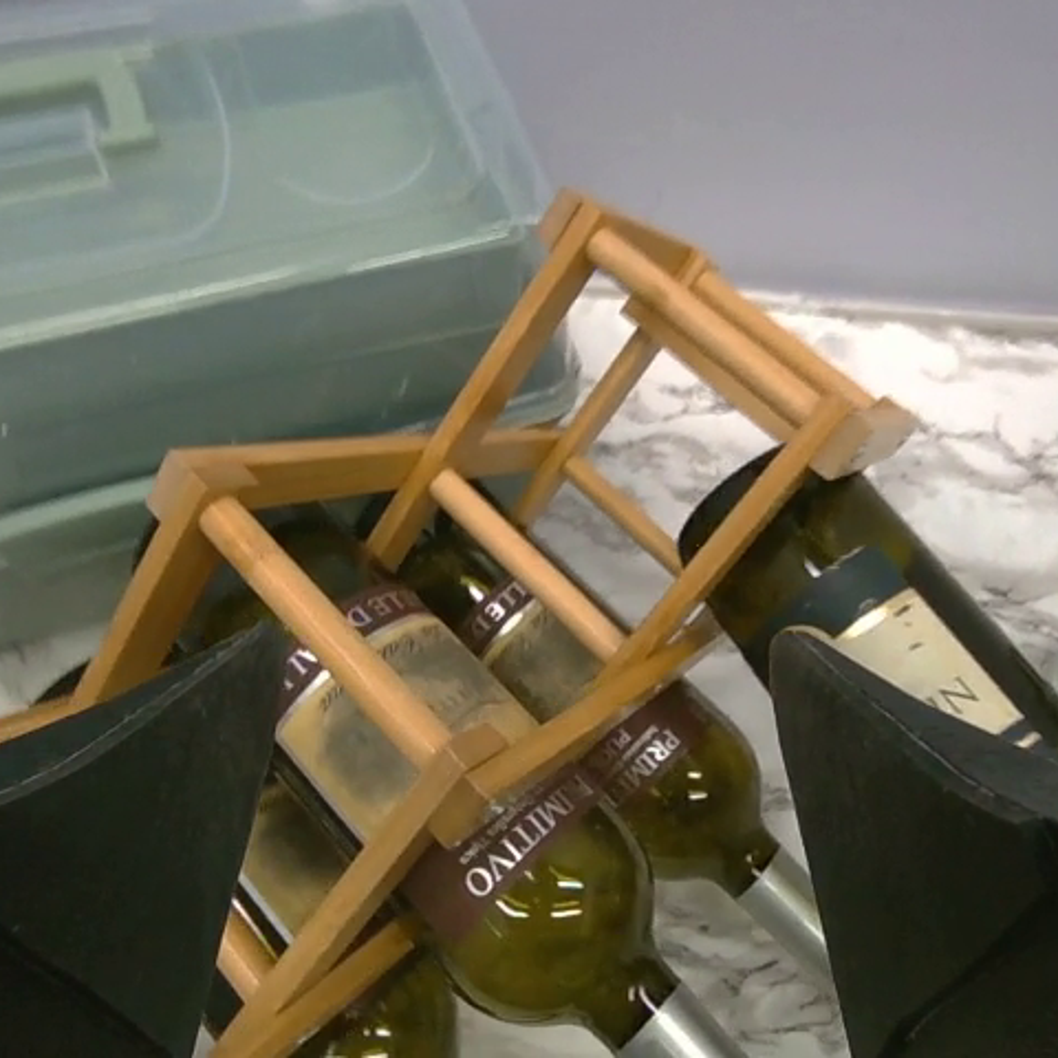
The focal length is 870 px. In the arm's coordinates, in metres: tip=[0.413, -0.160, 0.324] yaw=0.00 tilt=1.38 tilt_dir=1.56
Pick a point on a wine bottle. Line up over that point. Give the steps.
Wine bottle: at (673, 765)
Spot straight below the gripper: (513, 759)
Offset right in the image ~ 0.064 m
Offset up in the image ~ 0.029 m
Image right, in the arm's axes = (cos(yaw), sin(yaw)) = (cos(0.00), sin(0.00)) = (1.000, 0.000)
Image up, in the arm's axes = (-sin(yaw), cos(yaw)) = (0.000, 1.000)
Move = offset right * image right + offset up * image up = 0.064 * (1.000, 0.000) + 0.029 * (0.000, 1.000) = (0.064, 0.029) m
Target = tip + move = (0.413, -0.160) + (0.064, 0.029) = (0.477, -0.131) m
Length of the move = sqrt(0.064**2 + 0.029**2) = 0.070 m
Lined up before moving (within 0.02 m)? 0.070 >= 0.02, so no
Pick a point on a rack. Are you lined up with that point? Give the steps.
Rack: at (834, 430)
Spot straight below the gripper: (513, 759)
Offset right in the image ~ 0.093 m
Offset up in the image ~ 0.098 m
Image right, in the arm's axes = (cos(yaw), sin(yaw)) = (cos(0.00), sin(0.00)) = (1.000, 0.000)
Image up, in the arm's axes = (-sin(yaw), cos(yaw)) = (0.000, 1.000)
Move = offset right * image right + offset up * image up = 0.093 * (1.000, 0.000) + 0.098 * (0.000, 1.000) = (0.093, 0.098) m
Target = tip + move = (0.413, -0.160) + (0.093, 0.098) = (0.506, -0.062) m
Length of the move = sqrt(0.093**2 + 0.098**2) = 0.135 m
Lined up (within 0.02 m)? 0.135 >= 0.02, so no
